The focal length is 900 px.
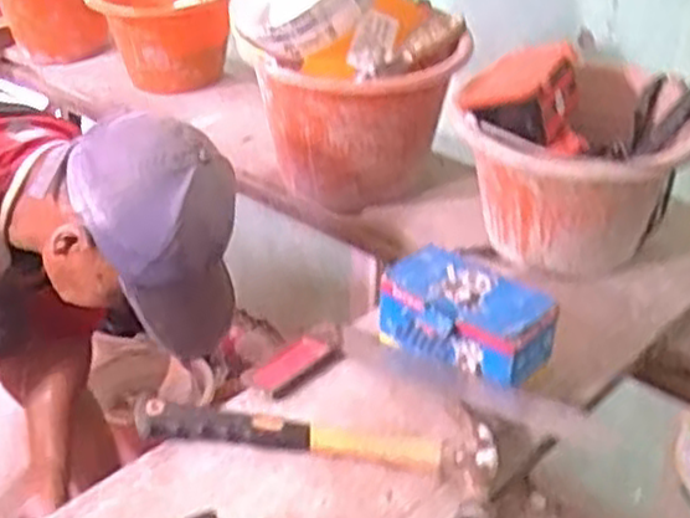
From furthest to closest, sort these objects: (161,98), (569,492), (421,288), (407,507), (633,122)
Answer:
(569,492) → (161,98) → (633,122) → (421,288) → (407,507)

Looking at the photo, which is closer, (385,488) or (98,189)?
(385,488)

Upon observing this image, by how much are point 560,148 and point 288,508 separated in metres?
0.438

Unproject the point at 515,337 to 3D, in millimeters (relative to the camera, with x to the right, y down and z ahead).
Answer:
(137, 62, 750)

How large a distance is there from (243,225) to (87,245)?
3.580 ft

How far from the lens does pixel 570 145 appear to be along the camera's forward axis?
895 millimetres

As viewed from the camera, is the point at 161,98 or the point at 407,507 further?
the point at 161,98

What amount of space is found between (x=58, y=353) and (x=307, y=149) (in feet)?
1.698

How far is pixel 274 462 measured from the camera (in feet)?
2.374

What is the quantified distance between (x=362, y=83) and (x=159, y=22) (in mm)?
408

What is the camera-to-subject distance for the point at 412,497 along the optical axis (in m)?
0.707

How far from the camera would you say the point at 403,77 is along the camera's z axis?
3.268 feet

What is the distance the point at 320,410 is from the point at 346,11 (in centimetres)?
46.1

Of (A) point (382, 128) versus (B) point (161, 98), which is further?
(B) point (161, 98)

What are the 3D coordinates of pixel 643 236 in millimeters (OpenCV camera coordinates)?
(315, -25, 980)

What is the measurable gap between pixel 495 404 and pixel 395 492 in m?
0.118

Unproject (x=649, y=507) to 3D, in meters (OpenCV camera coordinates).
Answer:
(0.527, 0.428, 1.660)

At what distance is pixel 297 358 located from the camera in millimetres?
832

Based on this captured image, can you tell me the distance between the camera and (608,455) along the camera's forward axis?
1716 millimetres

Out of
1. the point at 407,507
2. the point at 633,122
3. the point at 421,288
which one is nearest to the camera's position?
the point at 407,507

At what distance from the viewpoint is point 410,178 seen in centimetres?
110.0

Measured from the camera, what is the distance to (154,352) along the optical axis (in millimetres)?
1837

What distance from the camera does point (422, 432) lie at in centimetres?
74.4
